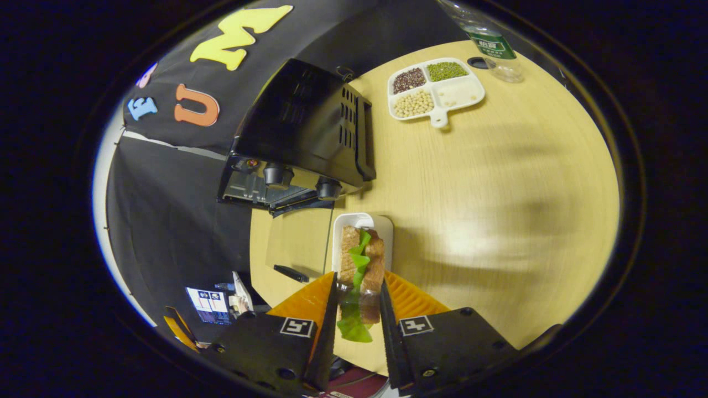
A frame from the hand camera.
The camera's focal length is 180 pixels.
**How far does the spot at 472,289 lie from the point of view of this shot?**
15.2 cm.

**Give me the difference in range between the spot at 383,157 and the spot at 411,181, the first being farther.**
4.2 cm.

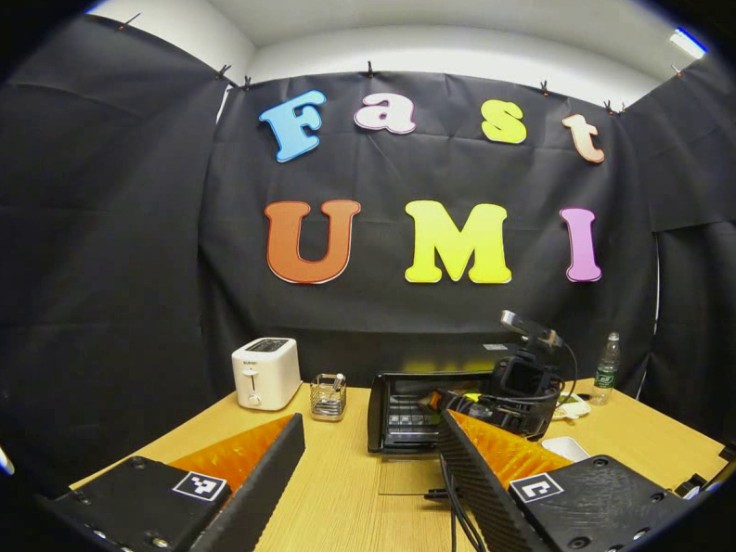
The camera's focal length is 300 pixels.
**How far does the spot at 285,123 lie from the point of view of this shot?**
93.6 cm.

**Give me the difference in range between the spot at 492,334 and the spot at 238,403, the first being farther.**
21.6 cm.

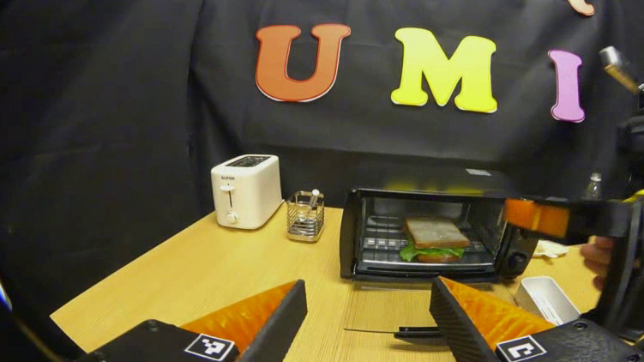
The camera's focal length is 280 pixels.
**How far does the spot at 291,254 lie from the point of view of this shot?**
53.7 cm.

